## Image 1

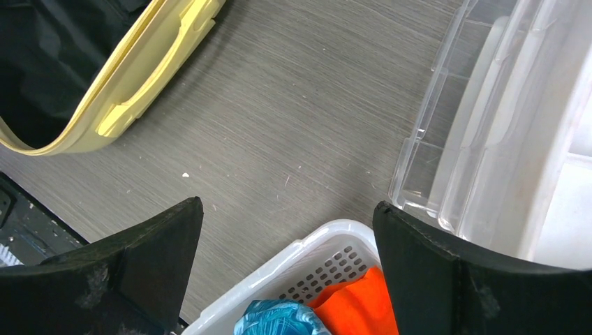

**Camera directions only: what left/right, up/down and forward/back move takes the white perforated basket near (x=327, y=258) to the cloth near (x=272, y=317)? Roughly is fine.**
left 6 cm, down 4 cm, back 7 cm

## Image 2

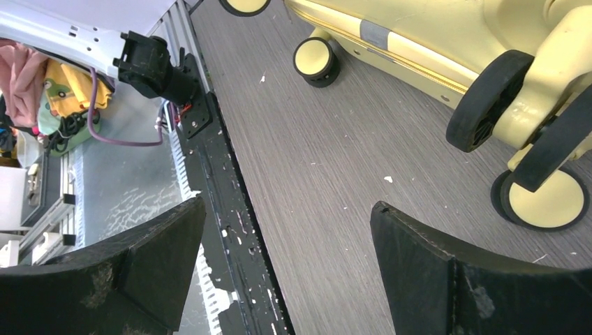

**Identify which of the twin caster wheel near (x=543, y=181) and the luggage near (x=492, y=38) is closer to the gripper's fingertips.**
the twin caster wheel

